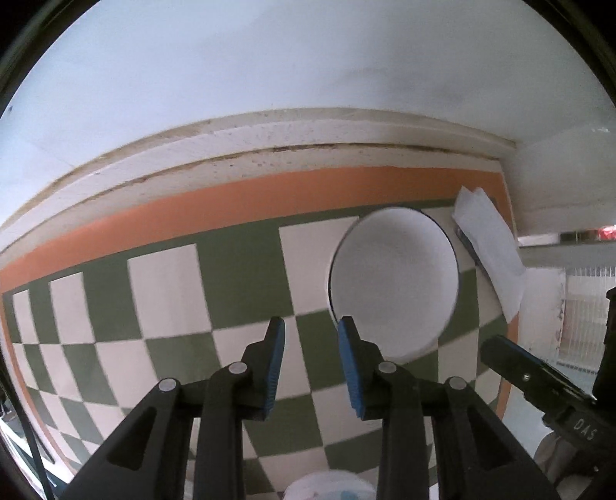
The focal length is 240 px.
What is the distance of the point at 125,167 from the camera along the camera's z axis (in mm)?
163

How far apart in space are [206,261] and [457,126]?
0.31m

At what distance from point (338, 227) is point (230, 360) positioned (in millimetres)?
153

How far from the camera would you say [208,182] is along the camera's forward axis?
18.9 centimetres

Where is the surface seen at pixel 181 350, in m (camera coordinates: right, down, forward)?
(-0.115, 0.082, 0.179)

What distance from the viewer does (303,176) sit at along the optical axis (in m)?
0.20

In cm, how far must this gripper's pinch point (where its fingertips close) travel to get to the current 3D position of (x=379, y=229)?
8.3

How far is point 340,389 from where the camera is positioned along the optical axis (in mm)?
203

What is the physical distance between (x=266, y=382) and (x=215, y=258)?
13.9cm

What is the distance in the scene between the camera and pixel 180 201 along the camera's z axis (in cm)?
18.4

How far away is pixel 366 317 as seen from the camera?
0.568ft

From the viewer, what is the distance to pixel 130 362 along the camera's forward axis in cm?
16.7

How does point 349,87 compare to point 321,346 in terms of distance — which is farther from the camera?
point 321,346

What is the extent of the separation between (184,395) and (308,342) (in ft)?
0.47

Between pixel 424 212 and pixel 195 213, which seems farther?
pixel 424 212

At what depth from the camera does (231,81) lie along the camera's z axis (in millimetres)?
124

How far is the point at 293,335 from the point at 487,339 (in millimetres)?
262

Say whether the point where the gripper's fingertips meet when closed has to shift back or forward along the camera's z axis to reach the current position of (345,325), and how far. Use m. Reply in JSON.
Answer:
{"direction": "back", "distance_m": 0.024}

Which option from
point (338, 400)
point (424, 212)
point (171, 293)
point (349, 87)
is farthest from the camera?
point (424, 212)

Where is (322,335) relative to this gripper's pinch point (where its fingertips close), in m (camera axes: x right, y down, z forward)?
(0.012, 0.033, 0.071)

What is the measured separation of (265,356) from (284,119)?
18.5cm

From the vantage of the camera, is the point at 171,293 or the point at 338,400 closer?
the point at 171,293

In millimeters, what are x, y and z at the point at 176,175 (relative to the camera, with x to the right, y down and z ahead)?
(-122, -77, 183)

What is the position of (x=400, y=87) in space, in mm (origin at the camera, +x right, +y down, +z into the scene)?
(78, -149, 153)

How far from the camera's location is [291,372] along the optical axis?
19.5 cm

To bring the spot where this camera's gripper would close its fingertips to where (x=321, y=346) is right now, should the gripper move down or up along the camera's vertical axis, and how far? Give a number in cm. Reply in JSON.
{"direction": "down", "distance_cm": 4.3}

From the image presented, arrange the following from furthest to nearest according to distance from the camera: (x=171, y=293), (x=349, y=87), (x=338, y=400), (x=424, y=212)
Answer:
(x=424, y=212), (x=338, y=400), (x=171, y=293), (x=349, y=87)
